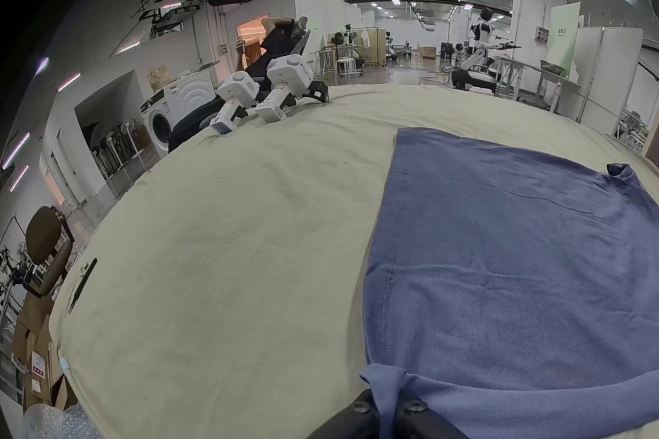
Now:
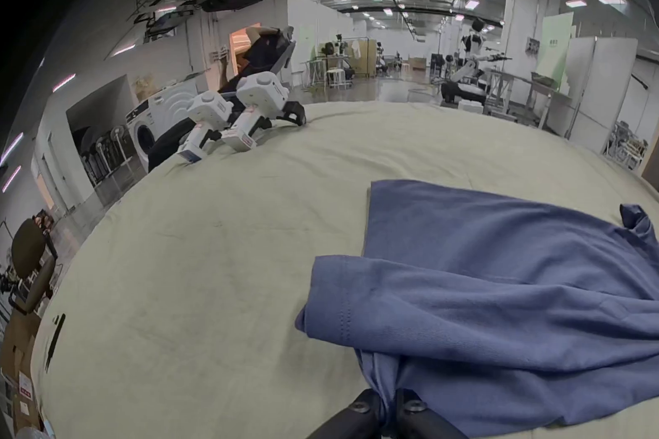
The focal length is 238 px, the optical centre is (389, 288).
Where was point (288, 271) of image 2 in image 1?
[334, 186]
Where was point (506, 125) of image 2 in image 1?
[514, 104]
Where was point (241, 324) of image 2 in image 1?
[294, 219]
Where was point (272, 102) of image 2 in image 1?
[300, 81]
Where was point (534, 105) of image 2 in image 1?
[545, 93]
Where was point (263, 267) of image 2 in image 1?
[312, 186]
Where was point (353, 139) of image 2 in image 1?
[376, 110]
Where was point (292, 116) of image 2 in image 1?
[317, 94]
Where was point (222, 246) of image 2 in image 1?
[271, 177]
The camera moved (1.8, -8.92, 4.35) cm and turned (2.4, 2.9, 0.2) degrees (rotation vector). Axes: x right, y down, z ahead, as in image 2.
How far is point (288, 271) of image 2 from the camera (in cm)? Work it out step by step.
In image 1: (334, 186)
Lens distortion: too large to triangulate
Estimated depth: about 20.7 cm
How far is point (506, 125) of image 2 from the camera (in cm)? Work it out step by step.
In image 1: (514, 104)
Lens distortion: too large to triangulate
Estimated depth: about 61.8 cm
